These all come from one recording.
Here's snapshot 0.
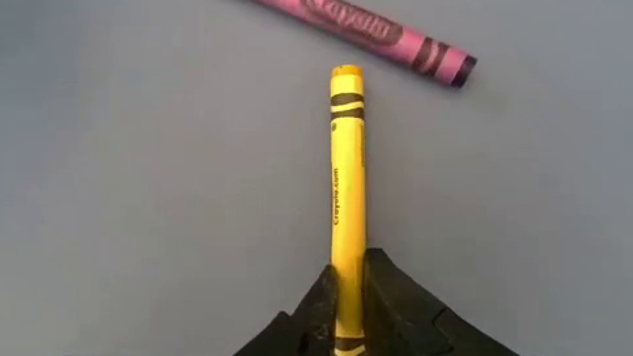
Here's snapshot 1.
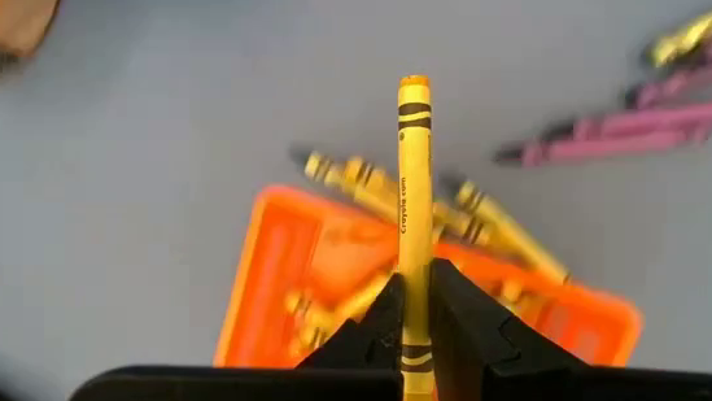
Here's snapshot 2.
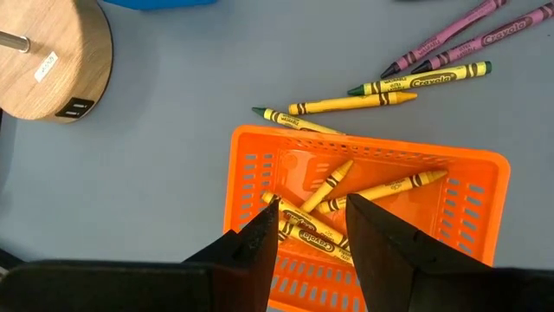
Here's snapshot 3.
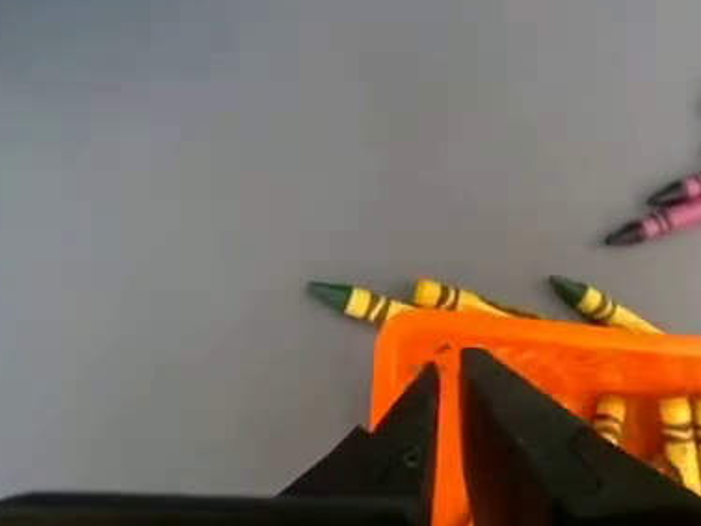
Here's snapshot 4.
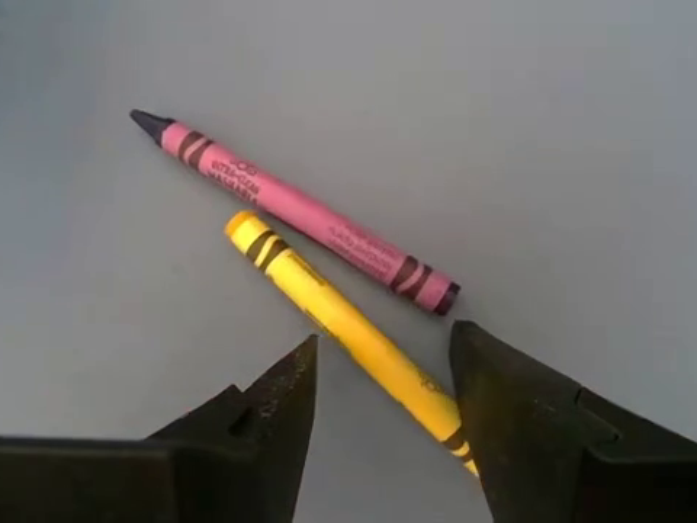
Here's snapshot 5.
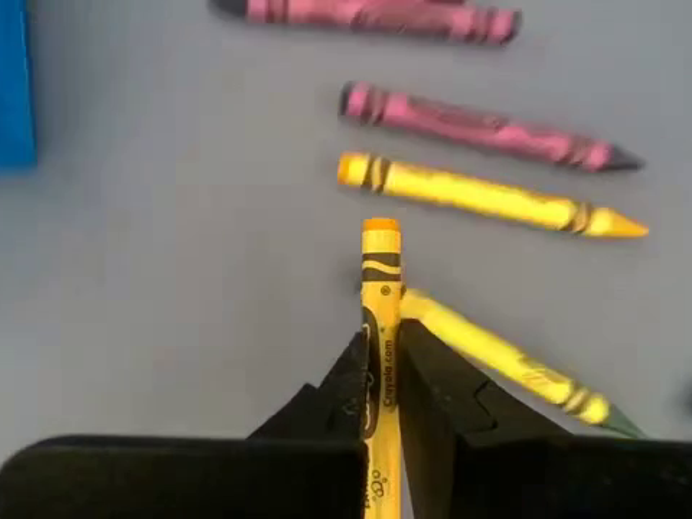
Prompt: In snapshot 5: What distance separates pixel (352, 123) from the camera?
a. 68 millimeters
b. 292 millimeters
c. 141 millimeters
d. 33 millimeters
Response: c. 141 millimeters

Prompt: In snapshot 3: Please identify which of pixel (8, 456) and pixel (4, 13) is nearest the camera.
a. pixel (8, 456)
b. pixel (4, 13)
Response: a. pixel (8, 456)

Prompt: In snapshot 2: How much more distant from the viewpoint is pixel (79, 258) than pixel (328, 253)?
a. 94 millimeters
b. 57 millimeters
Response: a. 94 millimeters

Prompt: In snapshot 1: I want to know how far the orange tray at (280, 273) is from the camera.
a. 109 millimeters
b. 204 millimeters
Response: b. 204 millimeters

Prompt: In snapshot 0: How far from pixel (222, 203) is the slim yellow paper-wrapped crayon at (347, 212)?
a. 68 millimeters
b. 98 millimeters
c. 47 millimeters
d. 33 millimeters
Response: d. 33 millimeters

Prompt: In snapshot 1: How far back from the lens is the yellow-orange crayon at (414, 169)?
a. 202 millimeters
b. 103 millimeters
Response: b. 103 millimeters

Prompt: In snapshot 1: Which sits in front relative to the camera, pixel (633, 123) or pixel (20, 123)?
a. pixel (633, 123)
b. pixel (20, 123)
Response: a. pixel (633, 123)

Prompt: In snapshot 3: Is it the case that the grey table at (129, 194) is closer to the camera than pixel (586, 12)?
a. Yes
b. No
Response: a. Yes

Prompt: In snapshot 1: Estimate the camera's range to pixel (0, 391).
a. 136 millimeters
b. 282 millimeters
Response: b. 282 millimeters

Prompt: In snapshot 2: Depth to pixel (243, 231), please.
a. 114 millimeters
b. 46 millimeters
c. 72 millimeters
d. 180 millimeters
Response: c. 72 millimeters

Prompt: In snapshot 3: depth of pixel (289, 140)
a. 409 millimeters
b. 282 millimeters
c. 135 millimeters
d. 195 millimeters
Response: d. 195 millimeters

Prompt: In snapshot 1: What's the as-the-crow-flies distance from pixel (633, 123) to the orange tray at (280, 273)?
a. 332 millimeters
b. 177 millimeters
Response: b. 177 millimeters

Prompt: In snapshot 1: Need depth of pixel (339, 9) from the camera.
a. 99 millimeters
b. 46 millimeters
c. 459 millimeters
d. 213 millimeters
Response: d. 213 millimeters

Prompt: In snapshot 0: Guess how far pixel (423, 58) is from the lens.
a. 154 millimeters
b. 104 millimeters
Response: b. 104 millimeters

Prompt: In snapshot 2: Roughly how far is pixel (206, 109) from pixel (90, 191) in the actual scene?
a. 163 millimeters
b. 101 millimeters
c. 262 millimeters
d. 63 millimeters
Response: a. 163 millimeters

